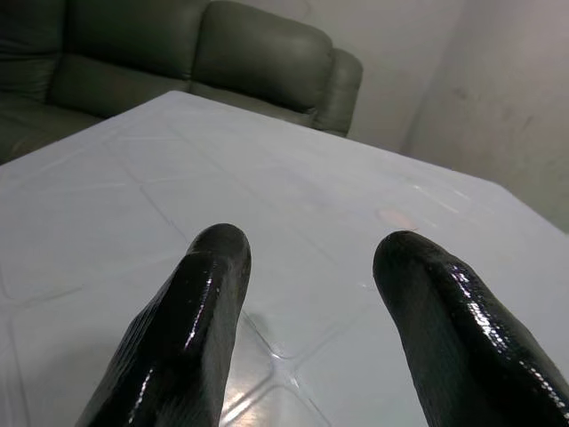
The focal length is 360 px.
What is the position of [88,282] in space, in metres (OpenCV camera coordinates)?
(-0.119, 0.039, 0.211)

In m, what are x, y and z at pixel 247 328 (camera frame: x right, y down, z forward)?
(-0.025, 0.067, 0.215)

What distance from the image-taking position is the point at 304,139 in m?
0.72

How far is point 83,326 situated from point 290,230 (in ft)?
0.64

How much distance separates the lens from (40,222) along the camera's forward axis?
0.806 feet

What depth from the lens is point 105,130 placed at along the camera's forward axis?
1.428 feet

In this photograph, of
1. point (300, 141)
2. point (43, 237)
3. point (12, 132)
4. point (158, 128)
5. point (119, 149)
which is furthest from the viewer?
point (12, 132)

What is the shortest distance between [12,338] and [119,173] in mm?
206

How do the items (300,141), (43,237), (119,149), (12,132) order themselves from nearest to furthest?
1. (43,237)
2. (119,149)
3. (300,141)
4. (12,132)

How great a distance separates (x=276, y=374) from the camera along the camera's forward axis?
19.1 centimetres

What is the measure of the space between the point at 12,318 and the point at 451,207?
0.56 meters

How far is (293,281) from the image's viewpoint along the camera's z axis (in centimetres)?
27.1

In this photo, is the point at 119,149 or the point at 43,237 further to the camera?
the point at 119,149

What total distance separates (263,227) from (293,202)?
0.08 m

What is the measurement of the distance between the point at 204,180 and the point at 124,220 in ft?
0.41

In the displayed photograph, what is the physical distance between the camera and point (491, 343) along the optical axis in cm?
6.1

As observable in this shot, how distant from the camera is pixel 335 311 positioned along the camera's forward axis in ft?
0.83

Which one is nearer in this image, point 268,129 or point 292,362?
point 292,362

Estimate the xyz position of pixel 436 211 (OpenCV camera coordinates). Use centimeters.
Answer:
(21.6, -0.7, 53.0)

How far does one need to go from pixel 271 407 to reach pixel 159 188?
0.24 metres

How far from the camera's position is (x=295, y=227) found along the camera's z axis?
0.35 meters

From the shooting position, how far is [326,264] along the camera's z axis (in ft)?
1.00
